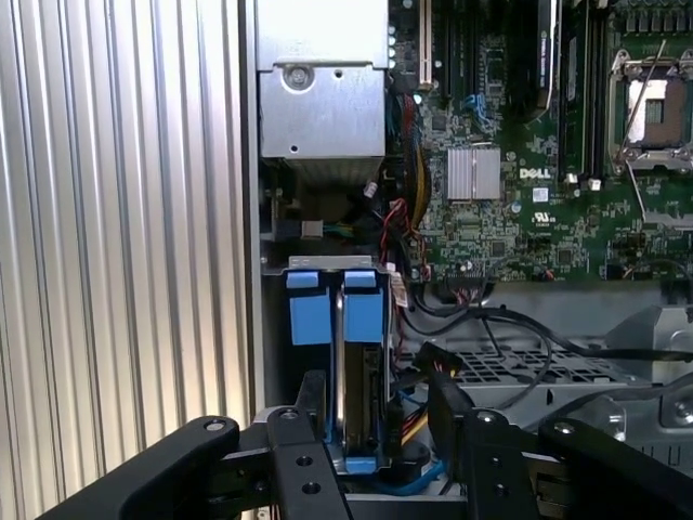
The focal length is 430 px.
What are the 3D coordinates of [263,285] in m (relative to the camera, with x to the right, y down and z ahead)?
(-0.044, 0.011, 0.227)

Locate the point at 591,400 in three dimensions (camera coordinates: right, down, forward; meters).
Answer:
(0.154, 0.085, 0.267)

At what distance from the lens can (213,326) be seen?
399 mm

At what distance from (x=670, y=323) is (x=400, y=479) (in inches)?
8.44

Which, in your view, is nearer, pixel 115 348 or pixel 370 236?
pixel 370 236

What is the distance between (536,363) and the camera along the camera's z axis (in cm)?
34.4

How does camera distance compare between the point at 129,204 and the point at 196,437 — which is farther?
the point at 129,204

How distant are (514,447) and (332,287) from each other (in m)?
0.152

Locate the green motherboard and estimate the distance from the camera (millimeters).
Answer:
(487, 232), 367 millimeters

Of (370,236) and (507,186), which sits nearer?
(370,236)

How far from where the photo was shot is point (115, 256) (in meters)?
0.391

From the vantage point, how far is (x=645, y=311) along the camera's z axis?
30.4 centimetres

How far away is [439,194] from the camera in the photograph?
1.192 ft

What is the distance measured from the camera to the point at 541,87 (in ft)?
0.947

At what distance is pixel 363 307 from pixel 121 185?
28.1 centimetres

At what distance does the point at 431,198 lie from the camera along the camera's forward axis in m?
0.364

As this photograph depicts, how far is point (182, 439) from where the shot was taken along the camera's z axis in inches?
3.94

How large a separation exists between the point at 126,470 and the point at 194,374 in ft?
1.106
